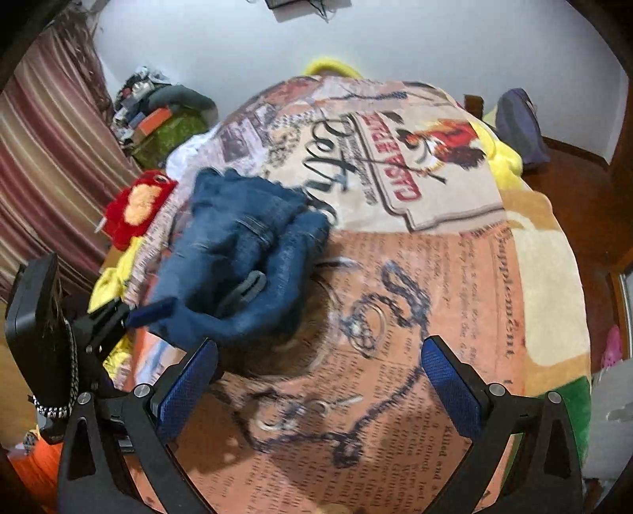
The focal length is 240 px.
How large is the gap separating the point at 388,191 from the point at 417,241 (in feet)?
0.30

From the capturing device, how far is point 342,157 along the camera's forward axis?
0.36 meters

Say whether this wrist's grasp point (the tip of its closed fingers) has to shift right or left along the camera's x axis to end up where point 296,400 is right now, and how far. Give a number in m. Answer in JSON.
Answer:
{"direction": "left", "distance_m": 0.021}

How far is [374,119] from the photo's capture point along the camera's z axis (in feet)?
1.28

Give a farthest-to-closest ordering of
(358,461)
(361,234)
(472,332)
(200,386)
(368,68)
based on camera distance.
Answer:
(368,68)
(361,234)
(472,332)
(358,461)
(200,386)

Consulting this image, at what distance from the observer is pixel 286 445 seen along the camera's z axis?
157 millimetres

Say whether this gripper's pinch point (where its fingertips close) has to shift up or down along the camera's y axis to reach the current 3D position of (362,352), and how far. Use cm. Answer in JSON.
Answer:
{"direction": "down", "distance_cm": 4.8}

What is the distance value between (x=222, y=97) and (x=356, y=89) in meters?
1.33

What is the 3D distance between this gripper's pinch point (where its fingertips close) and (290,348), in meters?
0.13

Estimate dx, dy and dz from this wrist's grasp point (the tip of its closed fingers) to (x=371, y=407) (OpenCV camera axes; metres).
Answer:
(0.045, 0.089, 0.056)

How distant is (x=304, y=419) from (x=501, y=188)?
39.4cm

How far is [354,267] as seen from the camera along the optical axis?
0.28 m

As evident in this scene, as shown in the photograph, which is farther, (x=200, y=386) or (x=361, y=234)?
(x=361, y=234)

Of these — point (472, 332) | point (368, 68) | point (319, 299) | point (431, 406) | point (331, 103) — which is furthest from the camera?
point (368, 68)

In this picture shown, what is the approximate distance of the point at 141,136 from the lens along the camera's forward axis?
106.1cm

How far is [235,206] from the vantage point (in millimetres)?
276

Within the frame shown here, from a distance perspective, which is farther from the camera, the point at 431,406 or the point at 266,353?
the point at 266,353

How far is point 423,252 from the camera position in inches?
10.48

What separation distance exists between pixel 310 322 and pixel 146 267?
1.453 feet

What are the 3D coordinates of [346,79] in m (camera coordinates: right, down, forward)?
(0.084, -0.584, 0.591)

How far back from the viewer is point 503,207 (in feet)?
0.85

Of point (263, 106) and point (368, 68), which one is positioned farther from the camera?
point (368, 68)

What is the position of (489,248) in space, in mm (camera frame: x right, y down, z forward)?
(202, -21, 236)

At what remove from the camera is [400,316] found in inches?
9.50

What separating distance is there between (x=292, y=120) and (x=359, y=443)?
0.64 meters

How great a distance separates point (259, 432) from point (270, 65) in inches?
66.27

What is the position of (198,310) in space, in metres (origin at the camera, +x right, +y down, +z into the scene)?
(-0.113, 0.042, 0.206)
